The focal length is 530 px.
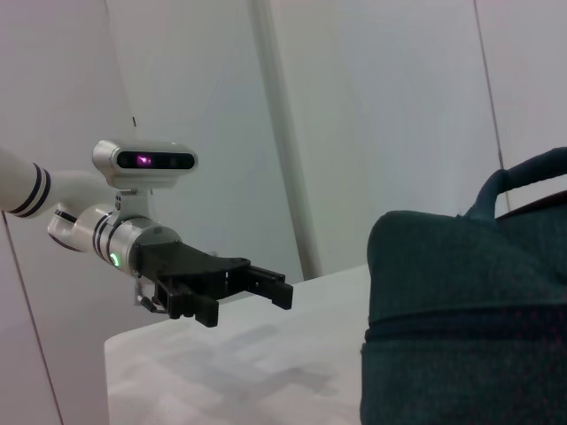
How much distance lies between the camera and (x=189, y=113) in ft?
4.691

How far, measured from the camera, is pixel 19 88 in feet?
4.475

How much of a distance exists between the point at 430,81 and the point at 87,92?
936mm

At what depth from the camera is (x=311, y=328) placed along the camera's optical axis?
66.4 centimetres

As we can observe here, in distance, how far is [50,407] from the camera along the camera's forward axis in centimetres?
148.0

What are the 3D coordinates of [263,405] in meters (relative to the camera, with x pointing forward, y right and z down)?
(0.491, -0.024, 0.174)

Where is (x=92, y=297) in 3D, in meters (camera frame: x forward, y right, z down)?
(1.461, -0.532, 0.226)

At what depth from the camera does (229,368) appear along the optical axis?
590 millimetres

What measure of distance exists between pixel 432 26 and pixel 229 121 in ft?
2.426

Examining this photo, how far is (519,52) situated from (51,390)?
55.32 inches

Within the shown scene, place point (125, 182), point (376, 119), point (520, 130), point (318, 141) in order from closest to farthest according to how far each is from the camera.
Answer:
point (125, 182), point (520, 130), point (376, 119), point (318, 141)

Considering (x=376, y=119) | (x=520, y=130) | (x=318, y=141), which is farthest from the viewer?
(x=318, y=141)

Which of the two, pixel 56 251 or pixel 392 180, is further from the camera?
pixel 56 251

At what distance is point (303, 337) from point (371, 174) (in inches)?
19.50

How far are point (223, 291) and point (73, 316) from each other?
1.148 m

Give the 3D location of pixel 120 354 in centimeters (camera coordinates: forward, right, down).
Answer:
(70.4, -21.9, 18.3)

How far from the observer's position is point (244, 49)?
1.405m

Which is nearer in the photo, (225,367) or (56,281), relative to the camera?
(225,367)

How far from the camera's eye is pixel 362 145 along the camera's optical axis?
3.484 feet

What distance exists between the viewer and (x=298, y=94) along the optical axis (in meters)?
1.280

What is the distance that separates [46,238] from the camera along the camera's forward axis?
1425mm

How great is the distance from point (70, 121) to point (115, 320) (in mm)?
542

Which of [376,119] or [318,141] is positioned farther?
[318,141]
